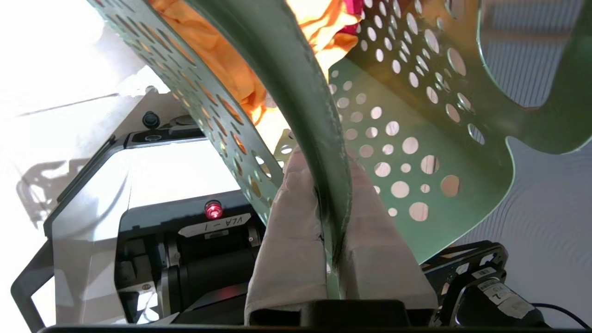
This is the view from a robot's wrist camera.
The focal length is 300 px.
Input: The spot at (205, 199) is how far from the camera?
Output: About 47.5 cm
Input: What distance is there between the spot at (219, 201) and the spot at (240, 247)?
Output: About 8.7 cm
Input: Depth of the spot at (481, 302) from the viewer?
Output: About 41.9 cm
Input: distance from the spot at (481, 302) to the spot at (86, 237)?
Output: About 57.4 cm
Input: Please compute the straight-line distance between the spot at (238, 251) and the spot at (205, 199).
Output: About 9.8 cm
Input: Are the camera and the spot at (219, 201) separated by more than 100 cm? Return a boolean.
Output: False
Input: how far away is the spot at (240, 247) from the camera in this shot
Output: About 50.8 cm
